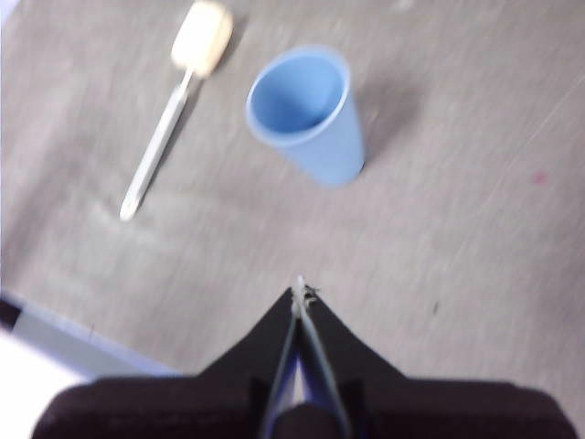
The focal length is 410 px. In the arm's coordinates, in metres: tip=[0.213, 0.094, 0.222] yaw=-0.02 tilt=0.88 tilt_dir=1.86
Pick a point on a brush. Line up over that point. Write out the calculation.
Brush: pixel (175, 110)
Going straight down, the gripper lands at: (392, 369)
Offset right in the picture ≈ -0.232 m
Offset up in the picture ≈ 0.297 m
Picture right, in the arm's axes = (cos(yaw), sin(yaw)) = (cos(-0.02), sin(-0.02)) = (1.000, -0.020)
Picture up, in the arm's axes = (-sin(yaw), cos(yaw)) = (0.020, 1.000)
Move = offset right × picture right + offset up × picture up = -0.232 × (1.000, -0.020) + 0.297 × (0.020, 1.000) = (-0.226, 0.302) m
Target = tip + move = (0.213, 0.094) + (-0.226, 0.302) = (-0.013, 0.396) m
Length of the move = √((-0.226)² + 0.302²) = 0.377 m
Lined up before moving (within 0.02 m)? 0.377 ≥ 0.02, so no
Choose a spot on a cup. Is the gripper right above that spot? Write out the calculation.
Cup: pixel (306, 113)
Going straight down, the gripper lands at: (392, 369)
Offset right in the picture ≈ -0.052 m
Offset up in the picture ≈ 0.218 m
Picture right, in the arm's axes = (cos(yaw), sin(yaw)) = (cos(-0.02), sin(-0.02)) = (1.000, -0.020)
Picture up, in the arm's axes = (-sin(yaw), cos(yaw)) = (0.020, 1.000)
Move = offset right × picture right + offset up × picture up = -0.052 × (1.000, -0.020) + 0.218 × (0.020, 1.000) = (-0.048, 0.219) m
Target = tip + move = (0.213, 0.094) + (-0.048, 0.219) = (0.165, 0.313) m
Length of the move = √((-0.048)² + 0.219²) = 0.224 m
Lined up (within 0.02 m)? 0.224 ≥ 0.02, so no
